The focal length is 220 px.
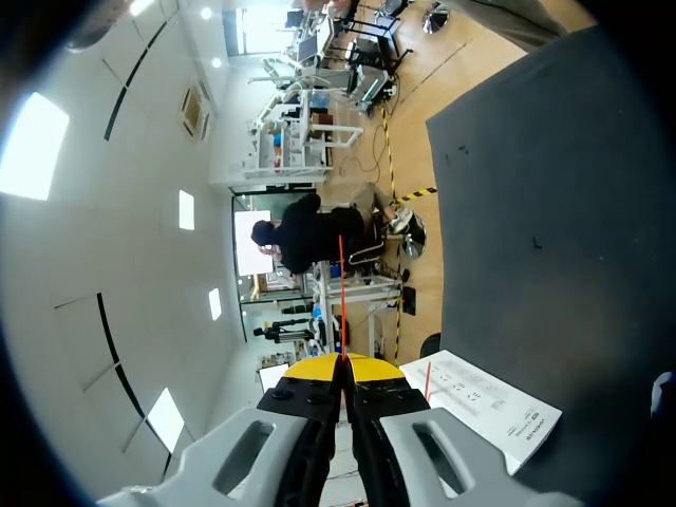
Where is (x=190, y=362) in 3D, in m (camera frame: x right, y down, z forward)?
(-2.316, 1.579, 2.513)

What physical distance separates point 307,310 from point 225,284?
7.247ft

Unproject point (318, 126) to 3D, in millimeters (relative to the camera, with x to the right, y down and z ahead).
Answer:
(-303, -1593, 2337)

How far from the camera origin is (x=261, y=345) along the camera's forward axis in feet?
17.579

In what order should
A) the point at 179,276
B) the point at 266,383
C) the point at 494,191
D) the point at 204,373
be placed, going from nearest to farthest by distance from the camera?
the point at 494,191 → the point at 266,383 → the point at 179,276 → the point at 204,373

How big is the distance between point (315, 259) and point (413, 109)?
57.95 inches

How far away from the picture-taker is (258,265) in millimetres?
2032

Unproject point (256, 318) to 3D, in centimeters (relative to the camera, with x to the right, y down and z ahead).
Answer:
(-238.2, 163.1, 559.3)

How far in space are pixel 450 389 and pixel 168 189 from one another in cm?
337.6

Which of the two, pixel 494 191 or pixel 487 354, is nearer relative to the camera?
pixel 494 191

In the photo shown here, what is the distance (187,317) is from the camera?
2750 mm

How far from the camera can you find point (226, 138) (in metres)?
3.720

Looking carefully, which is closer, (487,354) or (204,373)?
(487,354)

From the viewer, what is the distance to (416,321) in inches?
70.56

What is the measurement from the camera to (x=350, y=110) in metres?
2.802

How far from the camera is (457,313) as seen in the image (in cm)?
35.4

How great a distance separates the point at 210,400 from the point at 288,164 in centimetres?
468.9

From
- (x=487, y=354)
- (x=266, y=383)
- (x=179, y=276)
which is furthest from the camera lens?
(x=179, y=276)

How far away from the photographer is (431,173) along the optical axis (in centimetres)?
144.8

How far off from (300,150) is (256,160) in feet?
2.981

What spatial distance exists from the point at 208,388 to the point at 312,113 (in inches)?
219.93

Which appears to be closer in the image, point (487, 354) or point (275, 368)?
point (487, 354)

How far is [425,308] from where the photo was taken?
1677 mm
